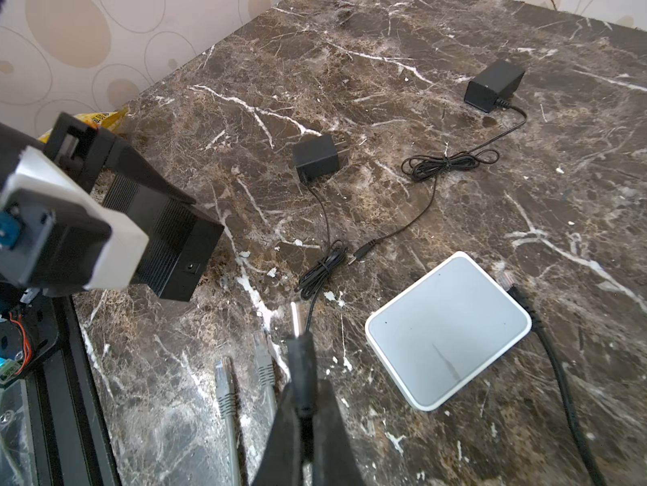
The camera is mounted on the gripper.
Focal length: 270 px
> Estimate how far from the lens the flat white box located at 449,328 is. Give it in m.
0.205 meters.
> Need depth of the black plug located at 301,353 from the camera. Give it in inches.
2.9 inches.
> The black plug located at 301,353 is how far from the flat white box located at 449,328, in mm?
167 millimeters.
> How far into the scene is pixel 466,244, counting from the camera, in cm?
25.7 centimeters.
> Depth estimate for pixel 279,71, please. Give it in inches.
16.9 inches.
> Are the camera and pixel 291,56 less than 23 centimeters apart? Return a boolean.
False
